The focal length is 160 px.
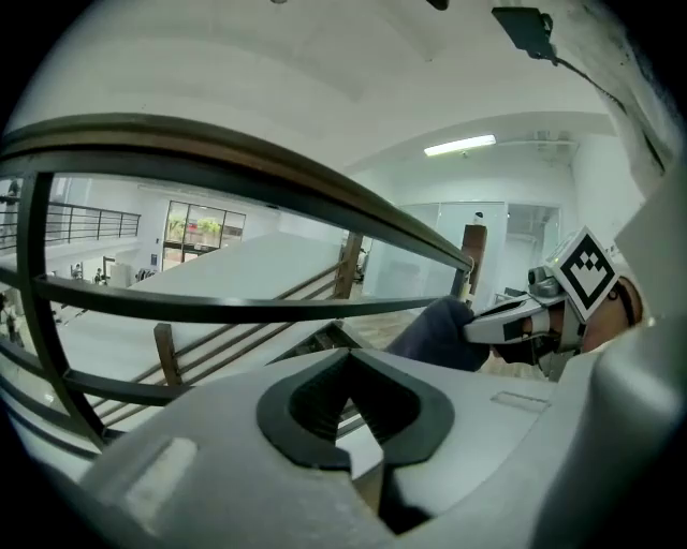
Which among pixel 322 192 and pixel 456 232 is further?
pixel 456 232

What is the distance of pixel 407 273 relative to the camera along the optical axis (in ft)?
11.011

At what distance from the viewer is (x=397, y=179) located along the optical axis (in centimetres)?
354.9

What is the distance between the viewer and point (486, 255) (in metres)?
2.130

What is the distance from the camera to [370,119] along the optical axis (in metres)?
1.408

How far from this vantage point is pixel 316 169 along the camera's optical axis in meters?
0.215

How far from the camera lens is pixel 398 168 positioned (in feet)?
11.504

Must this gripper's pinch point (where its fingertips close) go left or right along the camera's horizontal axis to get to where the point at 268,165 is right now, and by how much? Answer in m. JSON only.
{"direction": "left", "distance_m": 0.107}

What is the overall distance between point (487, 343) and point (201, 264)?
6.057 feet

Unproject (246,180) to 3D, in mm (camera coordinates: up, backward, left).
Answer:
(113, -172, 127)

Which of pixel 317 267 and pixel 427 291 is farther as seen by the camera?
pixel 427 291

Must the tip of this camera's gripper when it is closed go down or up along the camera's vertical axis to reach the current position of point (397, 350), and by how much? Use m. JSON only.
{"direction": "down", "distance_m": 0.053}

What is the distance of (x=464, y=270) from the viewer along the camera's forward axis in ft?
2.401

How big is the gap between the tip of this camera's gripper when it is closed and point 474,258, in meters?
0.999

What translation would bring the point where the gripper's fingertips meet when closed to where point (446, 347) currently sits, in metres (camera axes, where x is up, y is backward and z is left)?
(-0.040, -0.058, -0.111)

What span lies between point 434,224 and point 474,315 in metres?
3.233

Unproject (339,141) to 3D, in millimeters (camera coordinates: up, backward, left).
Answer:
(1781, -1901, 104)

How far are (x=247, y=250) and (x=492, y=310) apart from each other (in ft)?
5.623

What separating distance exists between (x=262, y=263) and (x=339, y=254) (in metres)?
0.900

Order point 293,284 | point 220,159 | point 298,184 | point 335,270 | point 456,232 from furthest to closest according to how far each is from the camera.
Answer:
point 456,232 → point 335,270 → point 293,284 → point 298,184 → point 220,159

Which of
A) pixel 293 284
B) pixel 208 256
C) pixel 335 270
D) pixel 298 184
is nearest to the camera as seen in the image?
pixel 298 184

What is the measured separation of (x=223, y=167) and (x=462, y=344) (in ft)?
1.181

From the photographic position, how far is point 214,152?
5.30 inches

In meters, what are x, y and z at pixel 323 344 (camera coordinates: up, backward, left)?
(-0.794, -1.632, 0.250)

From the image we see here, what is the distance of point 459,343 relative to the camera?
167mm

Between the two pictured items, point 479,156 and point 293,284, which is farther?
point 479,156

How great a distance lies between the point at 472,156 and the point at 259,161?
11.797 feet
